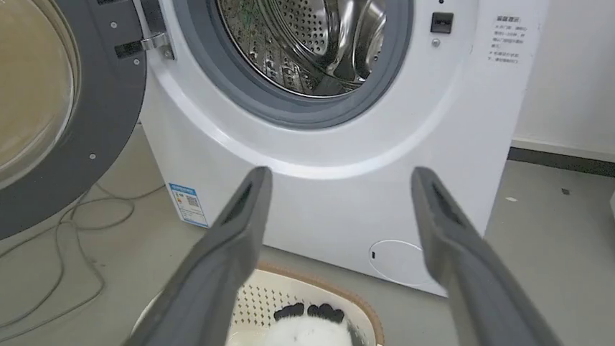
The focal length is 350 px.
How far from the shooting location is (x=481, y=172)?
0.429 meters

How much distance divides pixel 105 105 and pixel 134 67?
6.9cm

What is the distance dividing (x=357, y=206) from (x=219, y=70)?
299 millimetres

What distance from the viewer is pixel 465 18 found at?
0.350 m

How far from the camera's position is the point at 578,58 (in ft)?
2.331

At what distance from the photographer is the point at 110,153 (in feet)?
1.804

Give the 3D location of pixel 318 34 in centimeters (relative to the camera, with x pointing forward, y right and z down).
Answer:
(81.6, 2.6, -32.6)

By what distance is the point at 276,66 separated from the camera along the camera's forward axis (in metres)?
0.775

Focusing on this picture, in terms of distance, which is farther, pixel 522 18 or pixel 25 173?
pixel 25 173

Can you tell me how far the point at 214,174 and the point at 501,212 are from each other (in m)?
0.630

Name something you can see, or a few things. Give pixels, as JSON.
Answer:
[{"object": "grey cable", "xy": [20, 276]}]

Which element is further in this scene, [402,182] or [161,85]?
[161,85]

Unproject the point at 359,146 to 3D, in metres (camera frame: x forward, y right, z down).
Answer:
(0.508, 0.076, -0.038)

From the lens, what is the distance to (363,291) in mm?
658

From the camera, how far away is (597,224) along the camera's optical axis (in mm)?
725

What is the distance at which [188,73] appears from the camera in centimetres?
57.0

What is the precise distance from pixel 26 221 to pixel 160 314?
1.887 ft

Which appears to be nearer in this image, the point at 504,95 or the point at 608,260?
the point at 504,95
